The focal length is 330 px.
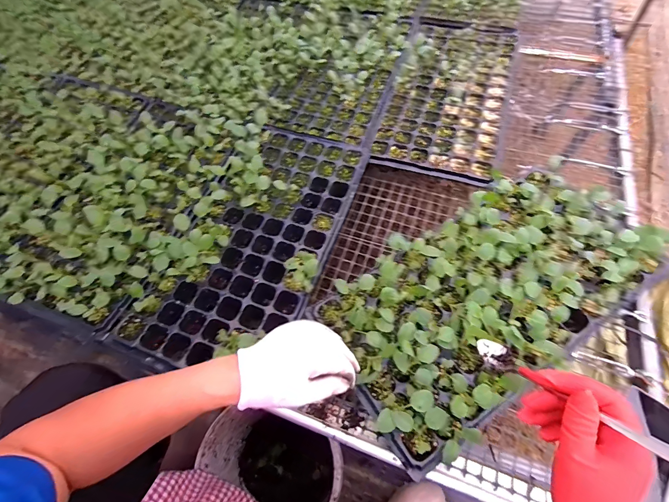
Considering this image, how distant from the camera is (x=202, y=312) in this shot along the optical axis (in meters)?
0.541

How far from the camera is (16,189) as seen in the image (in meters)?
0.623

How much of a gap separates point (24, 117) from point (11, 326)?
0.563 m

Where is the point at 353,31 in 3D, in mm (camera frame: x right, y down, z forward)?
(51, -581, 879)

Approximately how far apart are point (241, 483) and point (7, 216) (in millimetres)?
700

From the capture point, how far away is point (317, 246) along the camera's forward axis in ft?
1.985

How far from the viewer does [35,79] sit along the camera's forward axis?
782mm

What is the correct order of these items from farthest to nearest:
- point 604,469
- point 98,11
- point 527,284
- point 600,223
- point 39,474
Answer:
1. point 98,11
2. point 600,223
3. point 527,284
4. point 39,474
5. point 604,469

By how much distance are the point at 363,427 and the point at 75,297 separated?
49.3 centimetres

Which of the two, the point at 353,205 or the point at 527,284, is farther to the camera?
the point at 353,205

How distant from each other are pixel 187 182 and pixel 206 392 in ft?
1.493

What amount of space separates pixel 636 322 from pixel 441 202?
0.371m

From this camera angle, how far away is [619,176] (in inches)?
26.89

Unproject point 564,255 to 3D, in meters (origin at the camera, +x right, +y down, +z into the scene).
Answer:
(0.389, 0.007, 0.567)

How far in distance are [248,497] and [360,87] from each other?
877mm

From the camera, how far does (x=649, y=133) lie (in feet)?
4.036

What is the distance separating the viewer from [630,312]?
1.785 feet

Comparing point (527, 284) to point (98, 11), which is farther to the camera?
point (98, 11)

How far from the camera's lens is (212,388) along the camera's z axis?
0.318 meters

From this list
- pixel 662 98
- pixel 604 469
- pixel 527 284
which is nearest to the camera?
pixel 604 469

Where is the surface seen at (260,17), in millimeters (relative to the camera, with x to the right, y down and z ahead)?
(-204, -643, 908)

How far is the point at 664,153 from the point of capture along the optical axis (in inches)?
46.49

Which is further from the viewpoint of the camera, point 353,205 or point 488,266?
point 353,205
